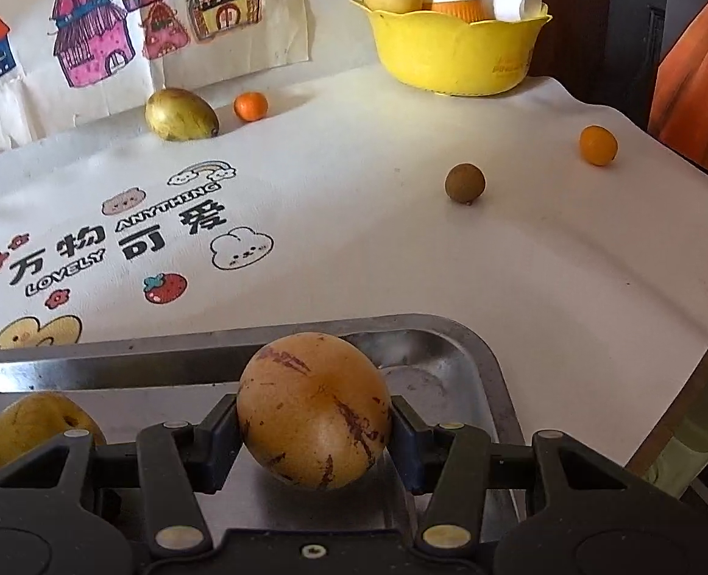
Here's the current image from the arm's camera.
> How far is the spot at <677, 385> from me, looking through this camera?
approximately 7.1 inches
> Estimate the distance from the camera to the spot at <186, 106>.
approximately 14.6 inches
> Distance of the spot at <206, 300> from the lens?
approximately 9.6 inches
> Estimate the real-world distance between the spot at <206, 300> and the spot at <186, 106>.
approximately 8.9 inches
